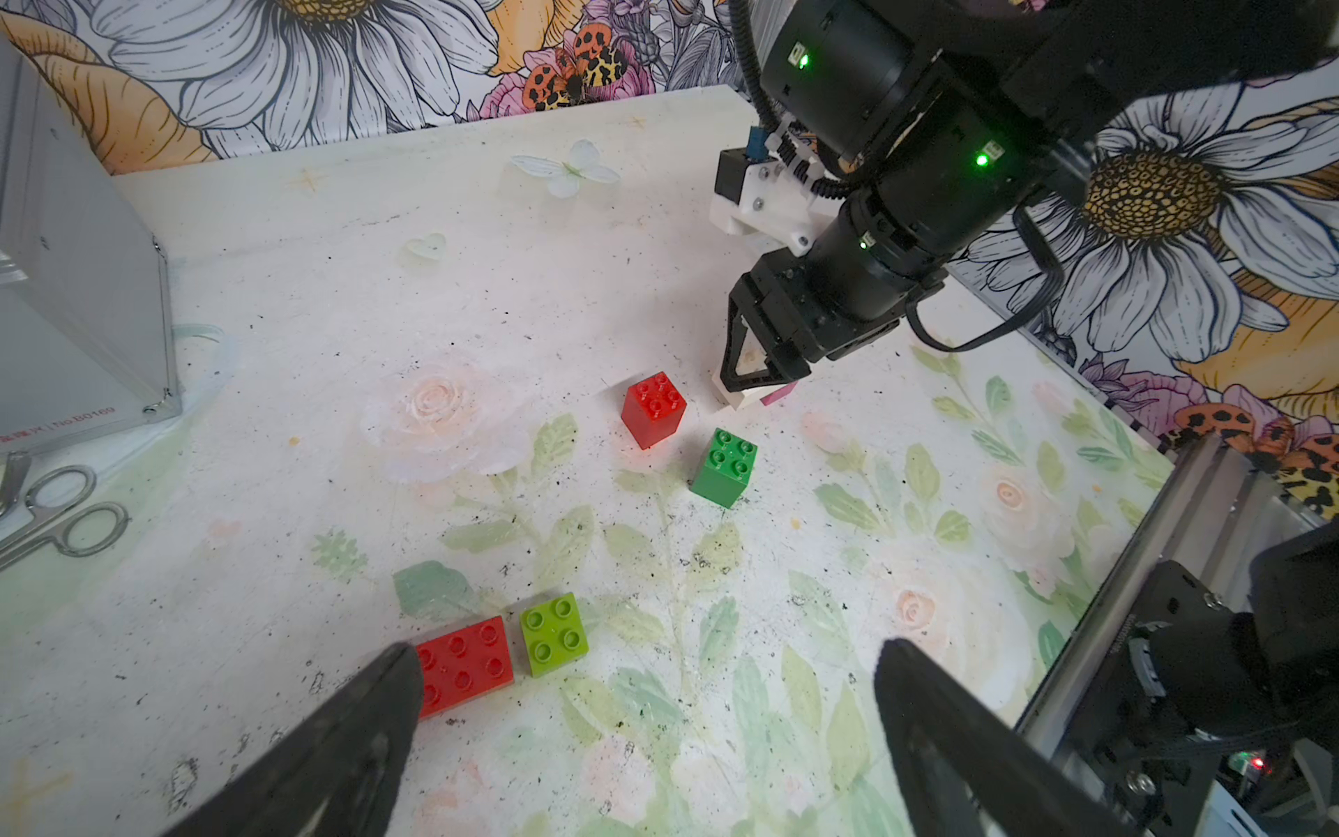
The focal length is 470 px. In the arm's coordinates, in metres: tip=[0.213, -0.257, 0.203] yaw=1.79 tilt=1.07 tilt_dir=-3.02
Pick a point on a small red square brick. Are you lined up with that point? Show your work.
Small red square brick: pixel (653, 405)
Where the gripper would land if lowered vertically: (591, 716)
Offset right in the image ≈ 0.028 m
Offset up in the image ≈ 0.170 m
Image right, in the arm's axes = (cos(yaw), sin(yaw)) = (cos(1.79), sin(1.79)) = (-0.217, 0.976)
Image up, in the arm's axes = (-sin(yaw), cos(yaw)) = (-0.976, -0.217)
Move = offset right · image right + offset up · image up = 0.028 · (-0.217, 0.976) + 0.170 · (-0.976, -0.217) = (-0.172, -0.010) m
Goal = tip + move = (0.213, -0.257) + (-0.172, -0.010) = (0.041, -0.267) m
Distance to move = √((-0.172)² + (-0.010)²) = 0.172 m
Lined up (within 0.02 m)? 0.172 ≥ 0.02, so no
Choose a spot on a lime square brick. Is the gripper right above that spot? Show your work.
Lime square brick: pixel (551, 623)
Where the gripper would land if lowered vertically: (591, 716)
Offset right in the image ≈ -0.026 m
Offset up in the image ≈ 0.040 m
Image right, in the arm's axes = (cos(yaw), sin(yaw)) = (cos(1.79), sin(1.79)) = (-0.217, 0.976)
Image up, in the arm's axes = (-sin(yaw), cos(yaw)) = (-0.976, -0.217)
Move = offset right · image right + offset up · image up = -0.026 · (-0.217, 0.976) + 0.040 · (-0.976, -0.217) = (-0.033, -0.034) m
Goal = tip + move = (0.213, -0.257) + (-0.033, -0.034) = (0.180, -0.291) m
Distance to move = √((-0.033)² + (-0.034)²) = 0.047 m
Lined up (within 0.02 m)? 0.047 ≥ 0.02, so no
